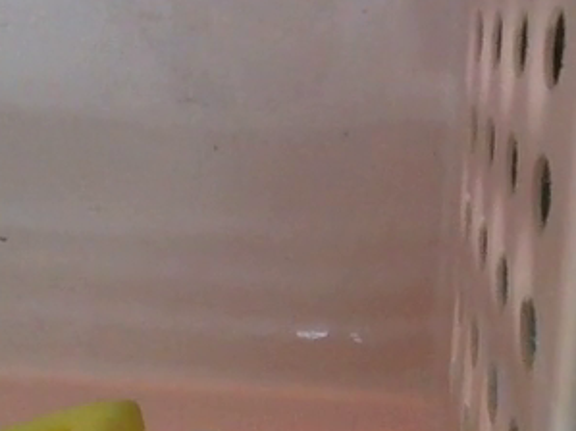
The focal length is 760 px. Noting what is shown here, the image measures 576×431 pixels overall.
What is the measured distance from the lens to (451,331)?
0.15m

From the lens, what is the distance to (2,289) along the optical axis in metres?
0.17

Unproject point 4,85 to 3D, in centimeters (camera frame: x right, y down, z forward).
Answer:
(-5.4, -2.5, 15.1)

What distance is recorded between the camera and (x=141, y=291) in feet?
0.53

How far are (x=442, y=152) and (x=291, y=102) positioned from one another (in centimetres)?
3.1

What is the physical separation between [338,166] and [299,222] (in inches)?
0.55

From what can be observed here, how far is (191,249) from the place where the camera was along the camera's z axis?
6.19 inches

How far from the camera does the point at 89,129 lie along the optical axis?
0.500 feet

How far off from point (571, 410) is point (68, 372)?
12.5 cm

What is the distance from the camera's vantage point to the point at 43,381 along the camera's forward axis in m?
0.17

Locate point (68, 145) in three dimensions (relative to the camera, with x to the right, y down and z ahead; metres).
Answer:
(-0.043, -0.014, 0.154)

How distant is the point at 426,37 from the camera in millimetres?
137

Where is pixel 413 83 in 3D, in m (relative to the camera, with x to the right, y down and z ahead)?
(0.024, -0.025, 0.140)

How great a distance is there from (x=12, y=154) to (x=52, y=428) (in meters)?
0.08

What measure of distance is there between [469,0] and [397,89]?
0.070 feet

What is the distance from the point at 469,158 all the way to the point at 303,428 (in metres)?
0.06

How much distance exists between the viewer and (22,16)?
5.78 inches

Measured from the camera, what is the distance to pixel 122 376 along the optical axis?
16.6cm
